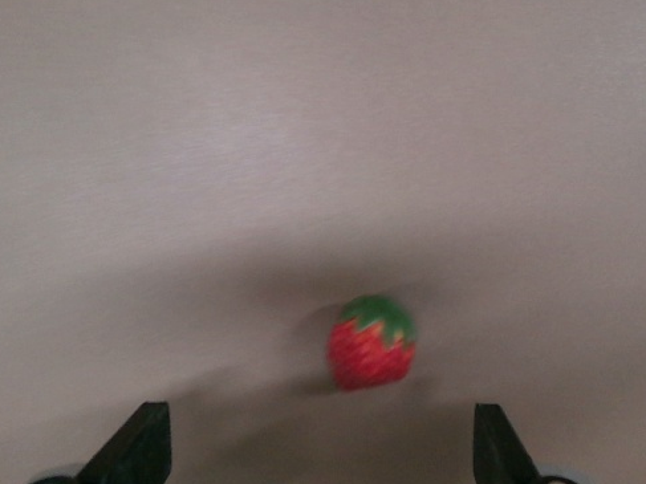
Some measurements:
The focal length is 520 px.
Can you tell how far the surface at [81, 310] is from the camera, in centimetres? About 18.9 centimetres.
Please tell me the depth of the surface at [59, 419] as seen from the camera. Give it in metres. About 0.190 metres.
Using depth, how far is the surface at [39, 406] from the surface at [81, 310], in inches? About 1.4 inches.
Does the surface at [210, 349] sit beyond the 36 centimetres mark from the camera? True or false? False.
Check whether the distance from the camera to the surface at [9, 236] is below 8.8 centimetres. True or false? False.
